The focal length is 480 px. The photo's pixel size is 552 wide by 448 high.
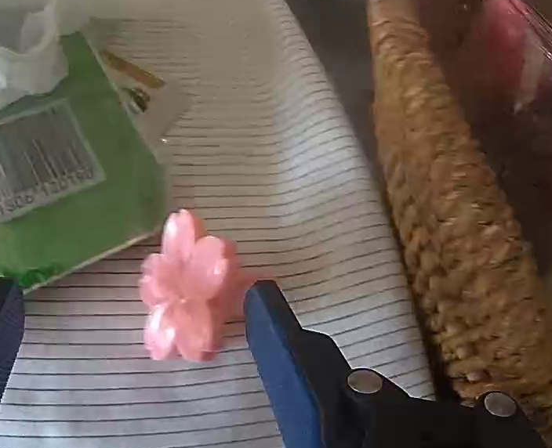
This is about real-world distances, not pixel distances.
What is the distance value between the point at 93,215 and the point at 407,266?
106 mm

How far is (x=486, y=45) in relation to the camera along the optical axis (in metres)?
0.153

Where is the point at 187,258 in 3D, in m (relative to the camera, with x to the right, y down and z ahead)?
(-0.025, 0.010, 0.137)

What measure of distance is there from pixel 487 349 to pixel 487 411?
2.2cm

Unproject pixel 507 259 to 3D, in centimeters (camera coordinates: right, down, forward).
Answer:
(5.1, 0.9, 9.7)

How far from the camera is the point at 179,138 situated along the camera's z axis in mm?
181

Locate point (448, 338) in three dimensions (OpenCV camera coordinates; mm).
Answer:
(53, 34, 136)

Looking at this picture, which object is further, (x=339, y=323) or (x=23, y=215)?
(x=339, y=323)

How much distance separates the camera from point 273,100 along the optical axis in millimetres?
202

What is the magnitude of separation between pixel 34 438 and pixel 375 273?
11.8 cm

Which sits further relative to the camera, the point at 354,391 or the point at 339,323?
the point at 339,323

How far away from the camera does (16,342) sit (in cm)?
10.1

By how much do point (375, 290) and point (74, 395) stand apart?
3.95 inches

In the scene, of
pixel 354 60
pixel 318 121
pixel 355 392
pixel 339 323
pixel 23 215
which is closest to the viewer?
pixel 355 392

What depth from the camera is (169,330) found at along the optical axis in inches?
5.23

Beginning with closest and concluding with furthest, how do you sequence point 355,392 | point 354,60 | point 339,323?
1. point 355,392
2. point 339,323
3. point 354,60

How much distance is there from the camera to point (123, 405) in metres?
0.128

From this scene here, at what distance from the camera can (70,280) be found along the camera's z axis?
14.2 centimetres

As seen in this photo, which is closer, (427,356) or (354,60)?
(427,356)

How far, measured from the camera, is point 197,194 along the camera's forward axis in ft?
0.560

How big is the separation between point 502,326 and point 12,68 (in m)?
0.134

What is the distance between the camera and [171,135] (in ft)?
0.591

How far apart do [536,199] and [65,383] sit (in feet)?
0.549
